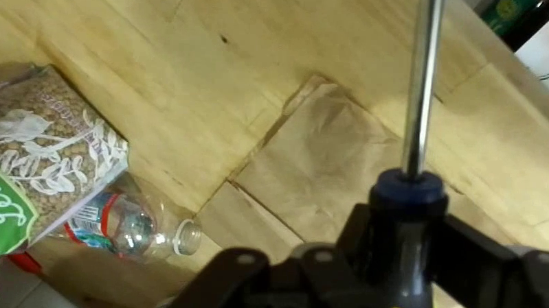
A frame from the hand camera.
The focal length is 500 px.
Looking at this photo, what's the depth of point column 62, row 217? Reply in plain English.

About 34.4 cm.

depth from camera for point column 282, row 77
Reply in plain English.

It's about 27.5 cm away.

Is the distance from the camera to the screwdriver at column 412, row 190 smaller than the distance from the camera to point column 157, row 182?

Yes.

Distance between point column 62, row 217 and the screwdriver at column 412, row 190 please
Reply in plain English.

Straight line: 26.7 cm.

Does the camera see point column 273, row 212 from a shorter distance than point column 536, row 280?

No.

Guess how far point column 519, row 300 is from the lens. Reply in plain English.

It's roughly 11.3 cm from the lens.

